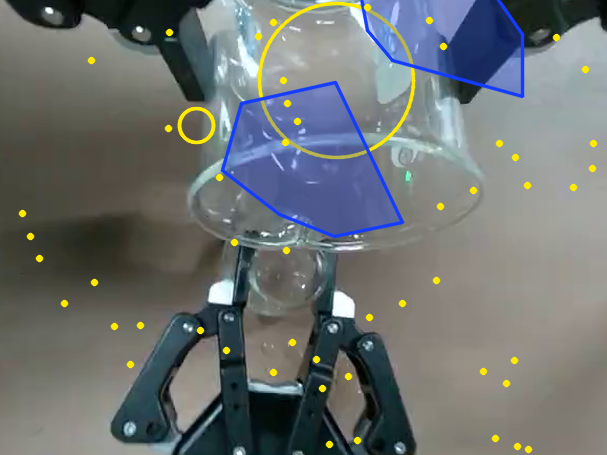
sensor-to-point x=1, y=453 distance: 34.4cm
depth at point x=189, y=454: 17.6cm
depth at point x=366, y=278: 36.1cm
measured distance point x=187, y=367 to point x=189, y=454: 18.5cm
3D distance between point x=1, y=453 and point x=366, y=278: 34.6cm
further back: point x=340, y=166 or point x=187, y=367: point x=187, y=367
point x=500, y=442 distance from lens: 35.9cm
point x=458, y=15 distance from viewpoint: 37.7cm
